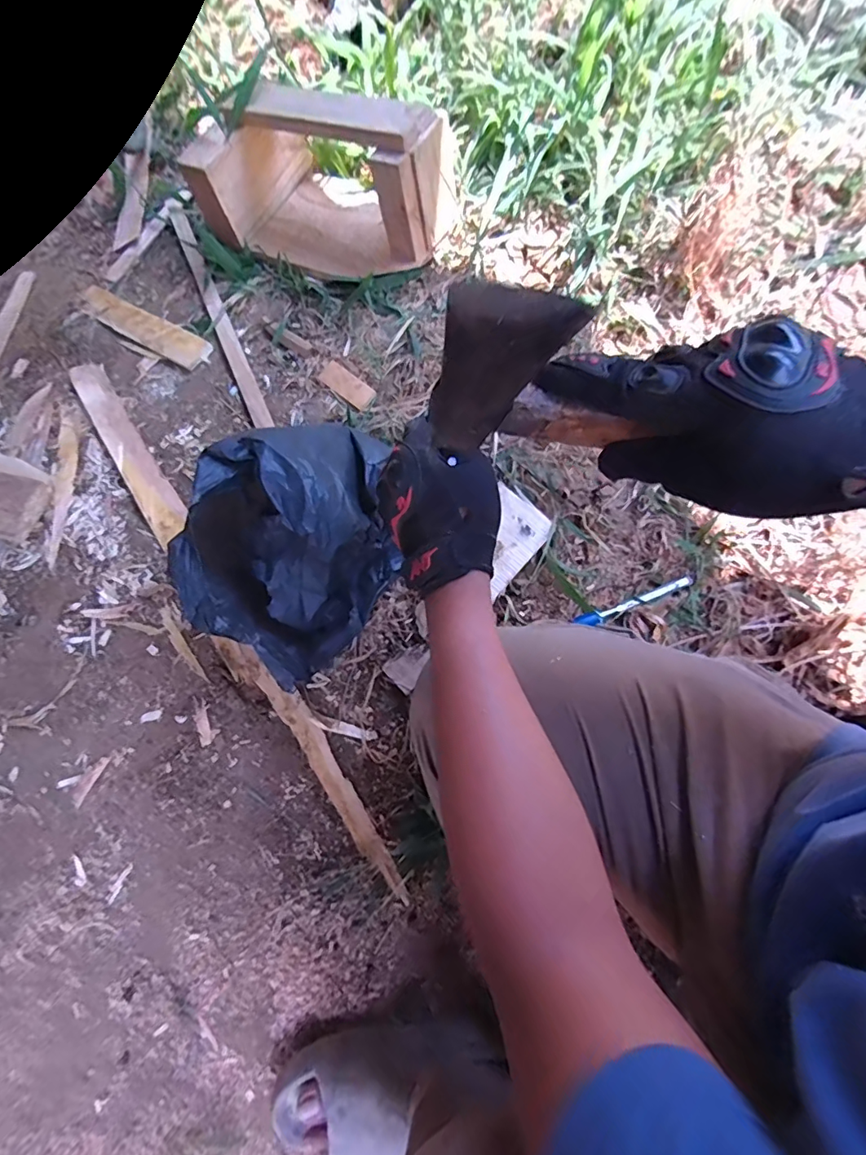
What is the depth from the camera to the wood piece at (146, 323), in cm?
79.4
